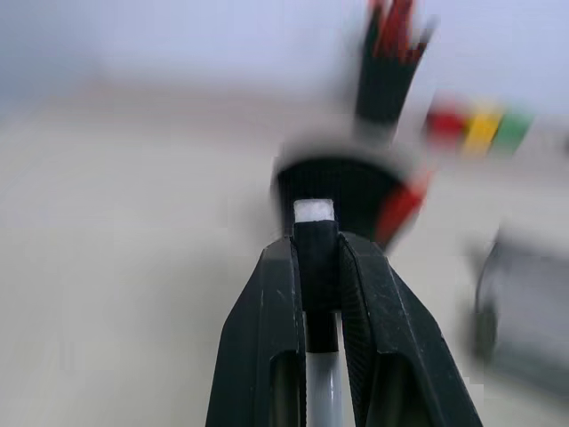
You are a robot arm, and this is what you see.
distance camera the point at x=420, y=197
1) 7.5 inches
2) 3.6 inches
Answer: 1
How far from the camera would you say the point at x=356, y=253 is?
1) 4.8 inches
2) 3.3 inches
3) 7.2 inches
Answer: 2
How far is the point at x=348, y=249 to the point at x=499, y=120?
1) 19.8 inches
2) 11.9 inches
Answer: 1
What's farther from the viewpoint: the point at x=348, y=249 or the point at x=499, y=120?
1) the point at x=499, y=120
2) the point at x=348, y=249
Answer: 1
